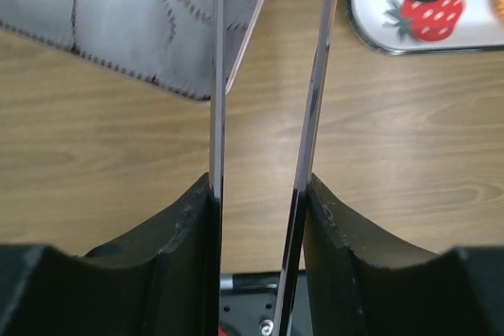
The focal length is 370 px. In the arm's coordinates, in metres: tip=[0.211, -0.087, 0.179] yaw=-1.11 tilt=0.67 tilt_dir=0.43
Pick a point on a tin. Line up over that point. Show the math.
Tin: pixel (248, 7)
Where the gripper would land: (256, 113)
Gap right in the picture ≈ -0.004 m
Gap up in the picture ≈ 0.084 m
Picture right, in the arm's axes = (cos(yaw), sin(yaw)) = (cos(-1.11), sin(-1.11)) = (0.445, -0.896)
Picture up, in the arm's axes = (-sin(yaw), cos(yaw)) = (0.896, 0.445)
Move = gap right × picture right + gap up × picture up = -0.004 × (0.445, -0.896) + 0.084 × (0.896, 0.445) = (0.073, 0.041) m
New position = tip + move = (0.211, -0.087) + (0.073, 0.041) = (0.284, -0.046) m
Length of the move = √(0.073² + 0.041²) = 0.084 m
Lined up to begin with (within 0.02 m)? 0.084 ≥ 0.02, so no
